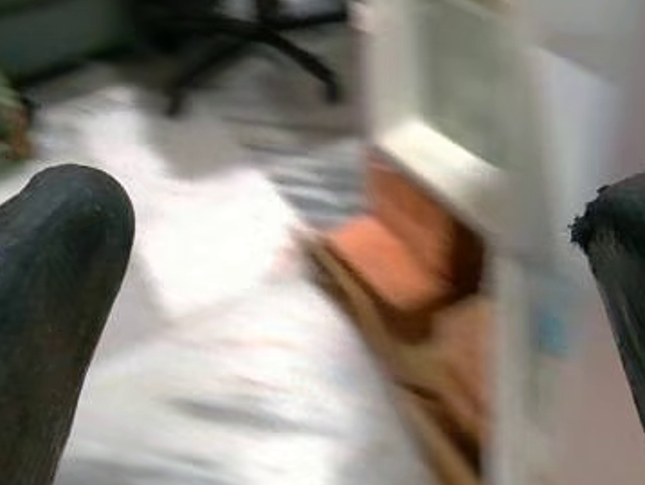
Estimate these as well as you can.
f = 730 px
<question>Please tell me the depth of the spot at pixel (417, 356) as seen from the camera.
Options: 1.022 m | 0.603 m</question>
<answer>1.022 m</answer>
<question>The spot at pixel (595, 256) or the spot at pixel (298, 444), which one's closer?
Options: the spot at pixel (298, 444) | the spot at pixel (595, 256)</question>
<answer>the spot at pixel (595, 256)</answer>
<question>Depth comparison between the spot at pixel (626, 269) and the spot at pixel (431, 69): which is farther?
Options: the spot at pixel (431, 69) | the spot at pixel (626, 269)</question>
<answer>the spot at pixel (431, 69)</answer>
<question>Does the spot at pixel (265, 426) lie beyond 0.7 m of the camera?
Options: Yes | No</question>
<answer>Yes</answer>
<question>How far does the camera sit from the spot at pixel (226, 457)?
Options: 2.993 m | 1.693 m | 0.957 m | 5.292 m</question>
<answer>0.957 m</answer>
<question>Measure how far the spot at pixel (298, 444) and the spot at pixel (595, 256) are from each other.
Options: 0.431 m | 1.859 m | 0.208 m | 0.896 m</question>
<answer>0.896 m</answer>
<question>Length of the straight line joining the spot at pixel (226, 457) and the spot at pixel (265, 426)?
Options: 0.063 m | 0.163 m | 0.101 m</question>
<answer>0.063 m</answer>
